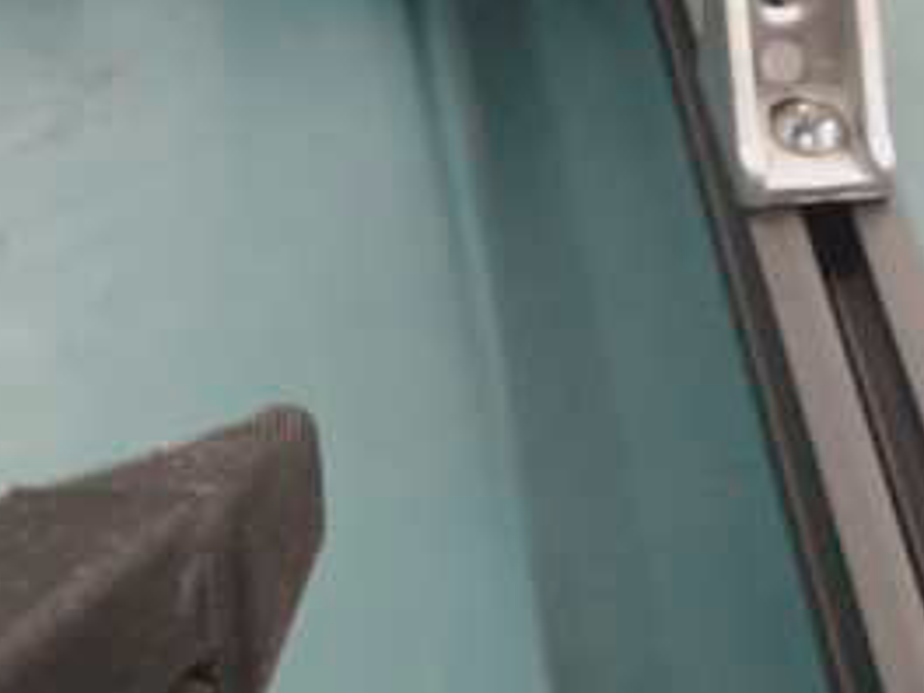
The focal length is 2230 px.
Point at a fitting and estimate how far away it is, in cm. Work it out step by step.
Pixel: (799, 33)
Edges: (709, 52), (880, 38)
Apparent size = sqrt((880 - 709)^2 + (52 - 38)^2) = 172 px
True size ≈ 2.0 cm
Distance = focal length * true size / apparent size = 2230 * 2.0 / 172 = 25.9 cm
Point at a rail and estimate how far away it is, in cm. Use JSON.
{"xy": [883, 456], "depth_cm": 22.9}
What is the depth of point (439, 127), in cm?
32.1
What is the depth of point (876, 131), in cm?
25.3
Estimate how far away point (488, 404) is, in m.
0.28
